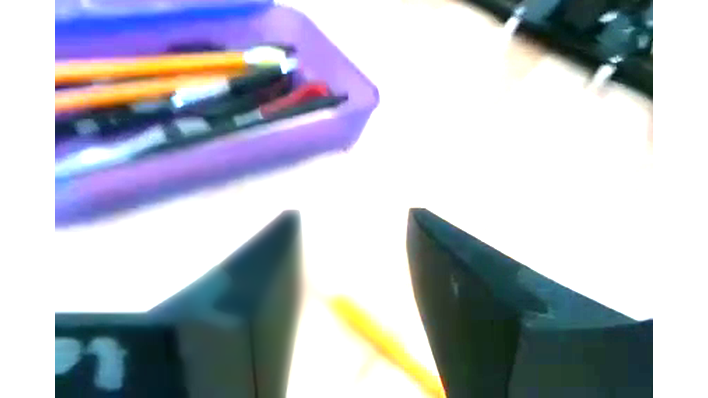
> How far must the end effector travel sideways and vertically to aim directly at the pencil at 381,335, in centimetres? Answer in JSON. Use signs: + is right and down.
{"right_cm": 1.9, "down_cm": 9.8}
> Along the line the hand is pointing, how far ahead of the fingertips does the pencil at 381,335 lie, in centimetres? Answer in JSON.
{"value_cm": 7.3}
